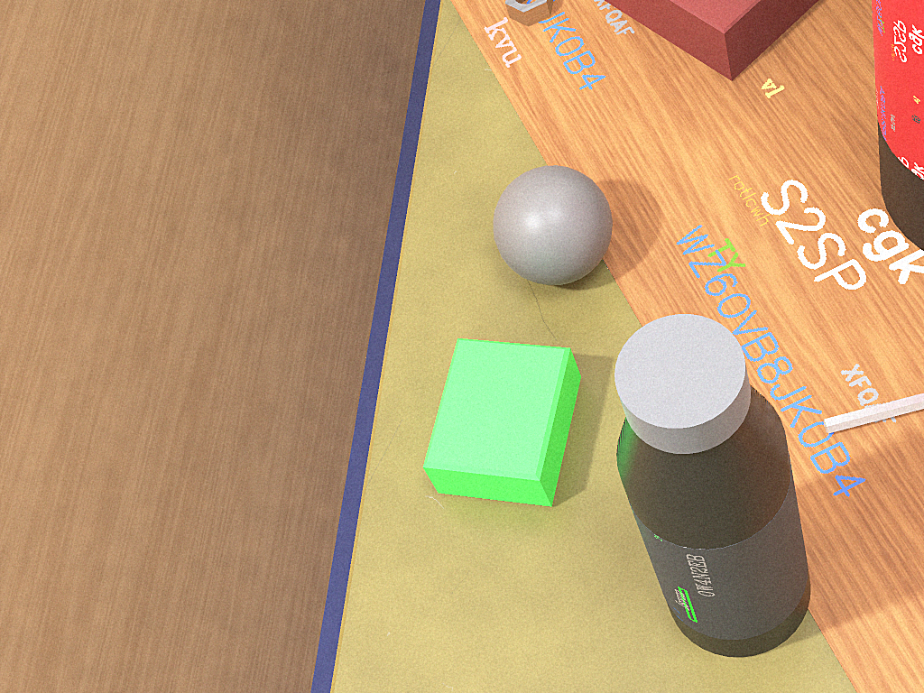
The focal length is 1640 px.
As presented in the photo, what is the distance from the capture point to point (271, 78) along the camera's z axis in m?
1.339

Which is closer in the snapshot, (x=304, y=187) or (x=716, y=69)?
(x=716, y=69)

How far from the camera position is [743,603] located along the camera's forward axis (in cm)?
44.1

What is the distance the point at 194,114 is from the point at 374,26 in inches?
17.48

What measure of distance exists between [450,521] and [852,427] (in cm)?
12.9

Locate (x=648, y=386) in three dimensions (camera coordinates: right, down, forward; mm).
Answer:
(43, 9, 375)

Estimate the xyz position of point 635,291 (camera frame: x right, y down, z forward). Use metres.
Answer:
(0.058, -0.019, 0.548)

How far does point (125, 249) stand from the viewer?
3.563 ft

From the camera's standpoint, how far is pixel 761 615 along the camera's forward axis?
451mm

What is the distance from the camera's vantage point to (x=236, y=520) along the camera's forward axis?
1254mm

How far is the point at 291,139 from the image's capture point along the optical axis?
4.526 feet

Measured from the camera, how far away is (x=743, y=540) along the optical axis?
40.8 cm

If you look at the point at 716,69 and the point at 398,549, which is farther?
the point at 716,69

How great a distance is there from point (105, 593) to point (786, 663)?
664mm

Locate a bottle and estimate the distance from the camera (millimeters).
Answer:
(711, 486), 389 millimeters

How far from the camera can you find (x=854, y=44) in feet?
1.893

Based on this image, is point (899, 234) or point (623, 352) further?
point (899, 234)

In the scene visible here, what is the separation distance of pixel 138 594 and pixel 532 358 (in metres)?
0.643
